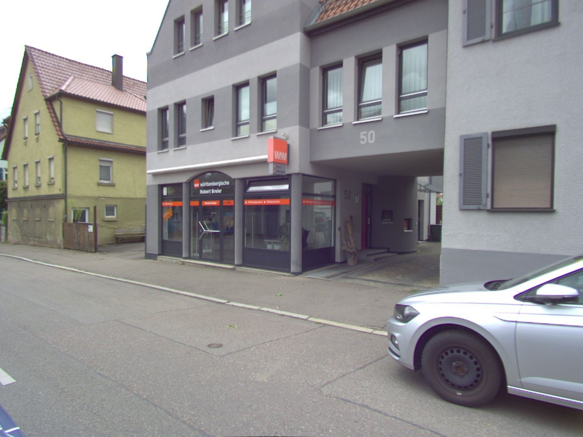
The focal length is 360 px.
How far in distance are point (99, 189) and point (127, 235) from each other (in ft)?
10.6

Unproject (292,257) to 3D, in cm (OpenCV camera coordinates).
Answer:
(3, 104, 997)

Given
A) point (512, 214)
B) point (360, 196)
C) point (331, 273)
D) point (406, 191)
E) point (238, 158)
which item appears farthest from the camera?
point (406, 191)

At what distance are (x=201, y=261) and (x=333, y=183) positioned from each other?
540 centimetres

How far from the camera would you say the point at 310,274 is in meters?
10.1

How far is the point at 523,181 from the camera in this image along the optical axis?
678 centimetres

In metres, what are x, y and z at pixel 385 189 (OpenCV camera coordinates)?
(3.55, -1.08, 13.96)

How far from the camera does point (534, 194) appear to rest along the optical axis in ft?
22.0

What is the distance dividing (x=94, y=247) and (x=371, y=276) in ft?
44.8

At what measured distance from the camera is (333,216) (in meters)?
11.8

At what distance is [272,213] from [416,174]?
8.78 m

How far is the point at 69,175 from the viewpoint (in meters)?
19.5

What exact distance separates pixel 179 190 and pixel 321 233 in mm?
6340

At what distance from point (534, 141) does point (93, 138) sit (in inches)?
837

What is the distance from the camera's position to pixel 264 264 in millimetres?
10757

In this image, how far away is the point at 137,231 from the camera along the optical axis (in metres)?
22.4

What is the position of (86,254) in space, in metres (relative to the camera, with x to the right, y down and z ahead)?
(-9.95, 1.69, 17.11)

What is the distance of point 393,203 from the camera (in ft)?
45.7

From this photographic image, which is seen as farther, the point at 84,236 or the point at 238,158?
the point at 84,236

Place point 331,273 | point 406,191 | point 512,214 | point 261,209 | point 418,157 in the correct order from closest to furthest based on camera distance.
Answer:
point 512,214 → point 418,157 → point 331,273 → point 406,191 → point 261,209

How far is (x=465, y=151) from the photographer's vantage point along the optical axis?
7.18 meters

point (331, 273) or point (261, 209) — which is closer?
point (331, 273)

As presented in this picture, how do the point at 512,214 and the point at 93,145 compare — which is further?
the point at 93,145
